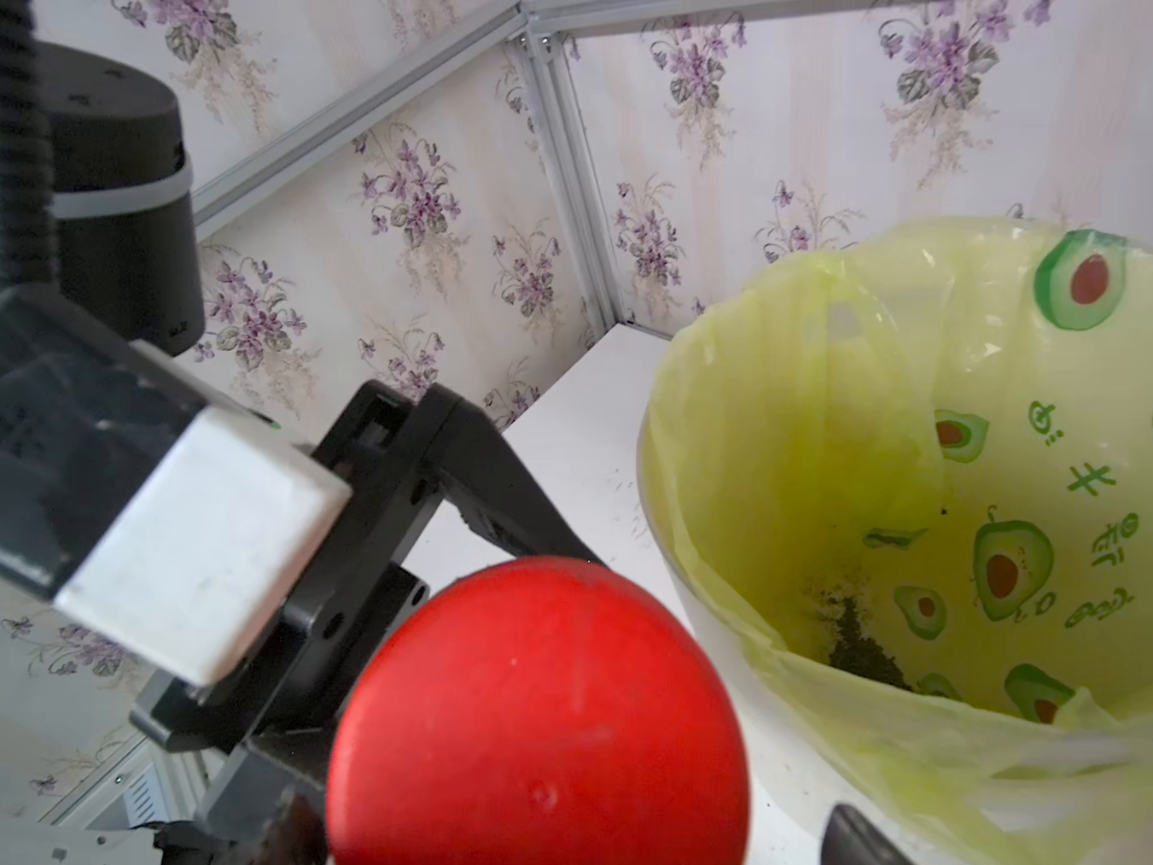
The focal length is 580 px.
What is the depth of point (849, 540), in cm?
45.1
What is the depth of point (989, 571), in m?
0.375
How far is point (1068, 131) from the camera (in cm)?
41.8
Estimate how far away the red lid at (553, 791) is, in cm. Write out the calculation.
Real span ≈ 6.4 cm
Edges: (328, 791), (748, 791)
Span in pixels = 748 − 328 = 420 px
Distance from the camera = focal length × real span ÷ span in pixels = 580 × 6.4 ÷ 420 = 8.8 cm
